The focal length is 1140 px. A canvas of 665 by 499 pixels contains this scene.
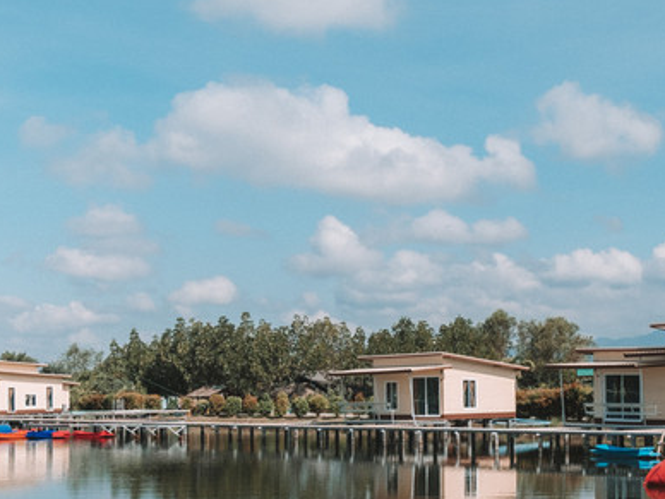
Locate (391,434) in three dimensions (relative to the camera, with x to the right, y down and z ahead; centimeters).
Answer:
(327, 1020, 6189)

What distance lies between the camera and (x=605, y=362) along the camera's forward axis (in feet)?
165

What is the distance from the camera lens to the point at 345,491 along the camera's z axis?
37170mm

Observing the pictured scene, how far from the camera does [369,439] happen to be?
61.4 meters

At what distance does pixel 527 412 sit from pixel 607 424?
57.8 ft

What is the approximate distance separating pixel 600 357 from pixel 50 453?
28746 millimetres

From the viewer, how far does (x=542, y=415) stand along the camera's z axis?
68074 millimetres

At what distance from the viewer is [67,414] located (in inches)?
3119

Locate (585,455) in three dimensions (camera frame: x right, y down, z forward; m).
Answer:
(11.16, 9.11, 49.08)

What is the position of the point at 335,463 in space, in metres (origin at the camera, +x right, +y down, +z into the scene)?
(0.14, 9.51, 50.03)

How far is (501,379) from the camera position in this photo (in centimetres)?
6110

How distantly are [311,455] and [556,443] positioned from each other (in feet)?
39.5

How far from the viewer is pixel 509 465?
46679 millimetres

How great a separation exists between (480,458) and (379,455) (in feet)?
19.9

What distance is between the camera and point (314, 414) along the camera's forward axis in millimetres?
75108

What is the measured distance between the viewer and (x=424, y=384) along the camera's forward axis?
5833cm
